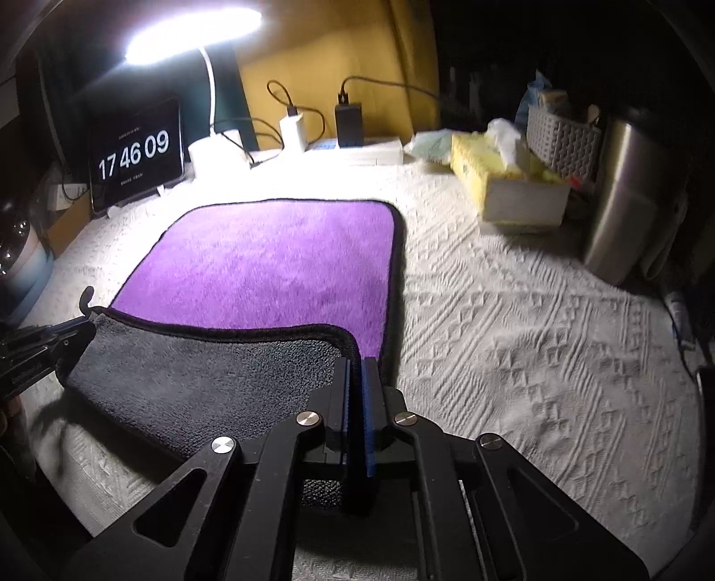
Between the spot at pixel x=356, y=60 and the spot at pixel x=307, y=267, which is at greater depth?

The spot at pixel x=356, y=60.

please estimate depth for the spot at pixel x=293, y=263

0.236 m.

Find the distance between the spot at pixel x=494, y=78 and the camera.

0.360 m.

